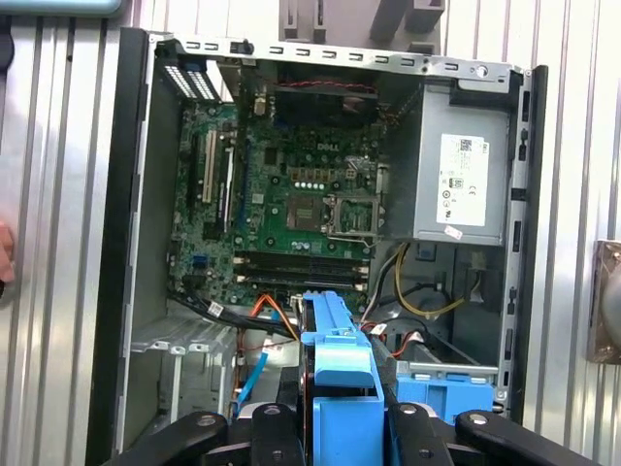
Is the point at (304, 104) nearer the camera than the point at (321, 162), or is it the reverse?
The point at (304, 104).
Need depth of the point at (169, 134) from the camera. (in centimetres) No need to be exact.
~42 cm.
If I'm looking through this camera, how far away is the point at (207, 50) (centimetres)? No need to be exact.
~31 cm.
